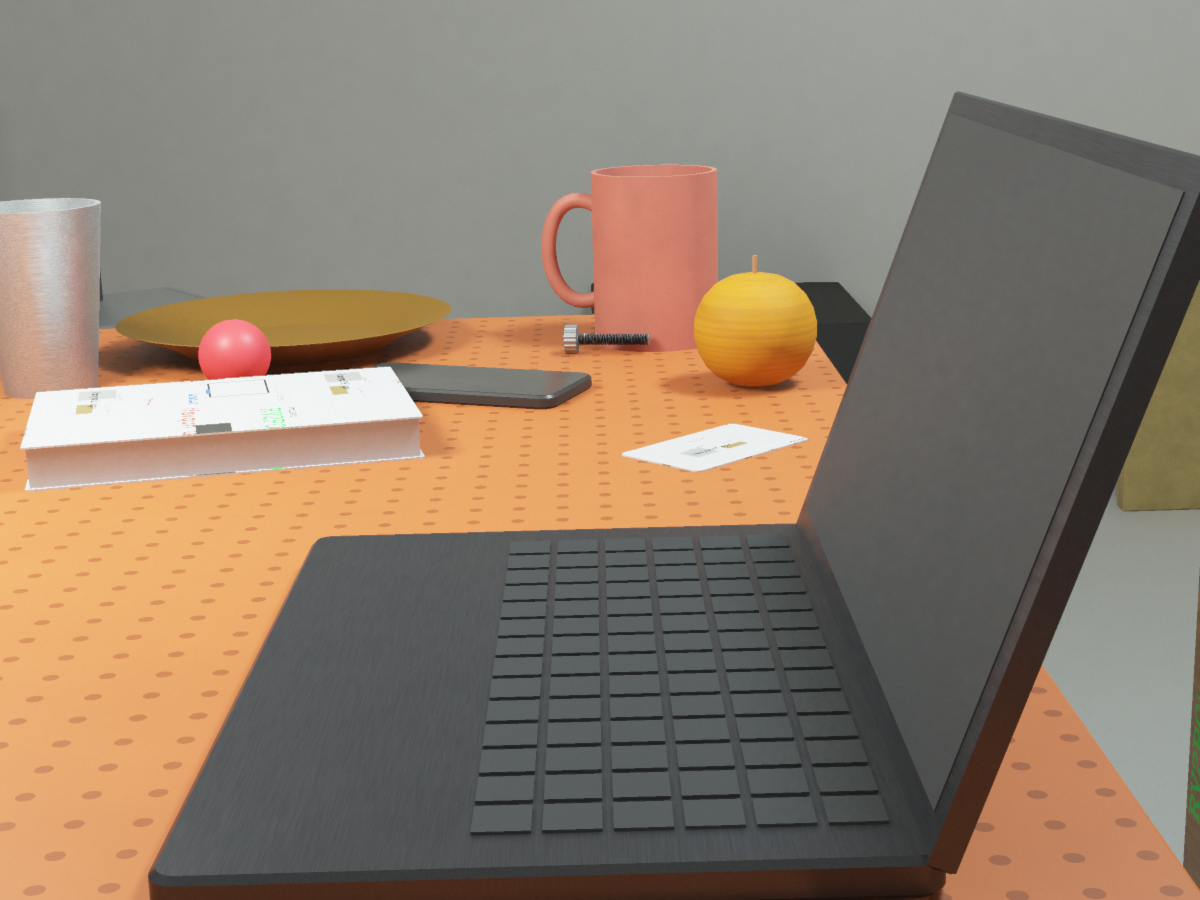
For the log: distance between the spot at pixel 84,3 and the cup seen at 49,295?
It comes to 3.356 meters.
The laptop seen at 739,643 or the cup seen at 49,295, farther from camera?
It would be the cup.
Which is the more faraway one, the spot at pixel 48,342 or the card seen at 714,447?
The spot at pixel 48,342 is deeper.
The bolt seen at 599,339 closer than the spot at pixel 254,209? Write 1 for yes and 0 for no.
1
is the spot at pixel 358,262 more distant from the lens than the spot at pixel 405,294
Write 1 for yes and 0 for no.
1
